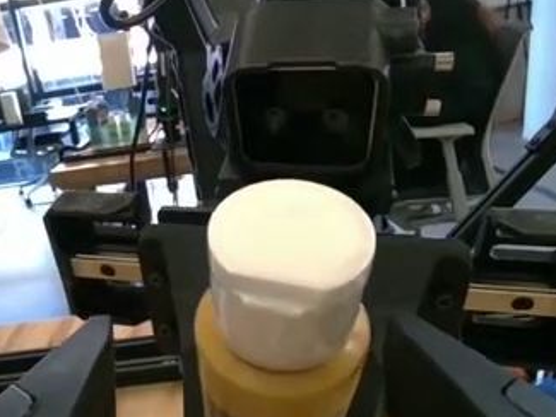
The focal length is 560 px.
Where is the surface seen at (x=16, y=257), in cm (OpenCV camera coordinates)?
(-166.4, 30.4, 330.9)

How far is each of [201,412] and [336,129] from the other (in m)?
0.096

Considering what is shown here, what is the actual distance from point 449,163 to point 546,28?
91.95 inches

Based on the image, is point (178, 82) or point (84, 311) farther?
point (178, 82)

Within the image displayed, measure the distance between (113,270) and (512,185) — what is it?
0.458 metres

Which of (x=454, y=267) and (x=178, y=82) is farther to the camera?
(x=178, y=82)

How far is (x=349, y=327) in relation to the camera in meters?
0.095

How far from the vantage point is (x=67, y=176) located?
5.702 feet

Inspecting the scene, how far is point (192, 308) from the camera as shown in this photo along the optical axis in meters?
0.165

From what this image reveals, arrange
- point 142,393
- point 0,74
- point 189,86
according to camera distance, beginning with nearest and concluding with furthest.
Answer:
point 189,86
point 142,393
point 0,74

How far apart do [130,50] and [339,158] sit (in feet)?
8.396

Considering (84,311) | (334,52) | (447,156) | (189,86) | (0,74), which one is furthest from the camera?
(0,74)

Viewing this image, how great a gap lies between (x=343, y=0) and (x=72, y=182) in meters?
1.717

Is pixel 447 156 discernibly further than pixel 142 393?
Yes

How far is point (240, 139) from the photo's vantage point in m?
0.186

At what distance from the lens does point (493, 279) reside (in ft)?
0.614

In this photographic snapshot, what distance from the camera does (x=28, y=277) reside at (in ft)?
9.652

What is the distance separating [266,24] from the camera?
0.172 m

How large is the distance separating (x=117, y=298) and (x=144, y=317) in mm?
14

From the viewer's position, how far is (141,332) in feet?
2.150

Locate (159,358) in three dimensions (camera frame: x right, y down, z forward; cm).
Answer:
(-13.0, 16.5, 59.0)

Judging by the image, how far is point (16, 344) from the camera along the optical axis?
2.190ft

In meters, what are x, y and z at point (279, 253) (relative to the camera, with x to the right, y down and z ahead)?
(0.000, 0.007, 0.086)
